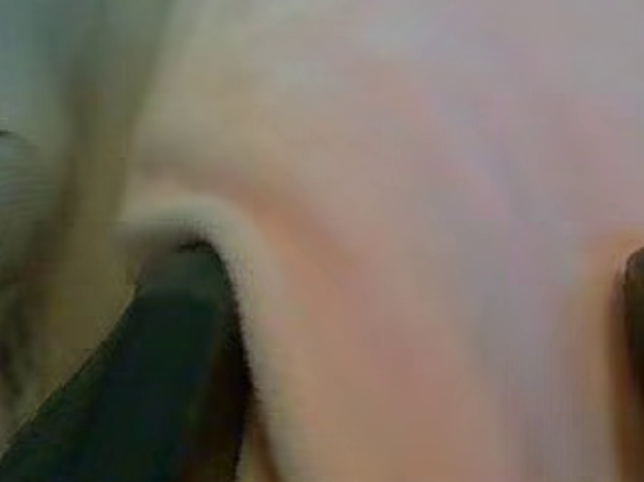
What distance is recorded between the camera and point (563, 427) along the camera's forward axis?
8.6 centimetres

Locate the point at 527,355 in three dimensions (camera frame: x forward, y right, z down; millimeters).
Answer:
(89, 23, 13)

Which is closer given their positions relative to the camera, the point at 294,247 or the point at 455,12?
the point at 294,247

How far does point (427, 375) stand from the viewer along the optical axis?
80 mm

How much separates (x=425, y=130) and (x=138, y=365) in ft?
0.160

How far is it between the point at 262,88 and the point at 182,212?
0.88 inches

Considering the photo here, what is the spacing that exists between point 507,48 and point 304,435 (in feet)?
0.237

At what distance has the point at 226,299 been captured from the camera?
0.076 metres

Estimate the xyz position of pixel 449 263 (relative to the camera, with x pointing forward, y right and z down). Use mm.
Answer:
(89, 14, 2)

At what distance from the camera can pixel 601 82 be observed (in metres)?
0.123

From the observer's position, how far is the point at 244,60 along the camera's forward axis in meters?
0.108

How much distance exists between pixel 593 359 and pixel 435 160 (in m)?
0.030

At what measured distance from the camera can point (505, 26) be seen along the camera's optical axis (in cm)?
12.3

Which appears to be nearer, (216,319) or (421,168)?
(216,319)

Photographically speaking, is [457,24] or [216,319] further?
[457,24]

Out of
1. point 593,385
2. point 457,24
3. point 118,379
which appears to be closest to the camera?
point 118,379

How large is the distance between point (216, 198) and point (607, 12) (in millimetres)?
85

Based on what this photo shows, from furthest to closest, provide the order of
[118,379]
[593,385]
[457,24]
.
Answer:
[457,24] → [593,385] → [118,379]

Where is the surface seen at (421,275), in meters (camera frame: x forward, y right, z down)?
(0.086, 0.011, 0.004)

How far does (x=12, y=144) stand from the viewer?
13.1 centimetres

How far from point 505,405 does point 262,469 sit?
26mm

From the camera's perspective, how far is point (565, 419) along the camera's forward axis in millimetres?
87

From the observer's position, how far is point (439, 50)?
113mm
